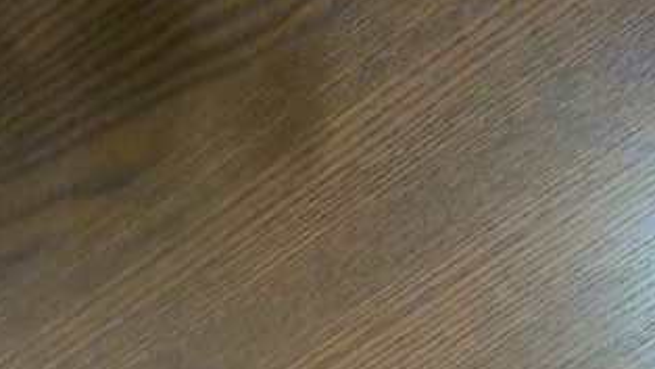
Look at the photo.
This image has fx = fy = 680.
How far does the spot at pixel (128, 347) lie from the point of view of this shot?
About 20.2 centimetres
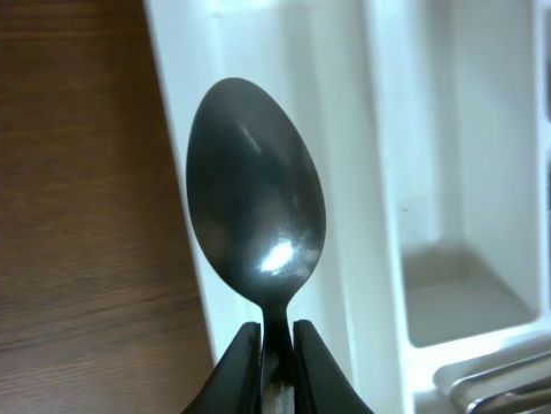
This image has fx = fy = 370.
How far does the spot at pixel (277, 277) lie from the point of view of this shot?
About 8.6 centimetres
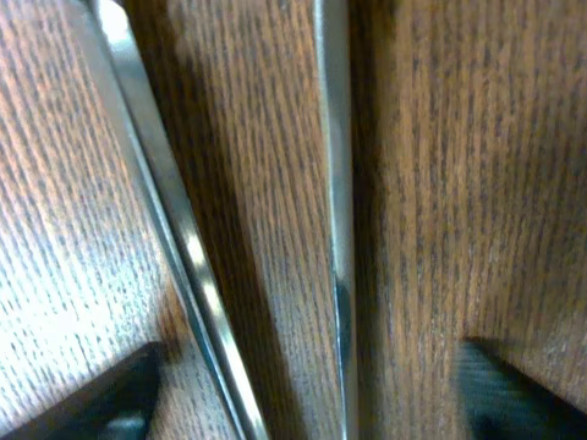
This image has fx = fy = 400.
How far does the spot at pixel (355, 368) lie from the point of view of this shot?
About 9.7 centimetres
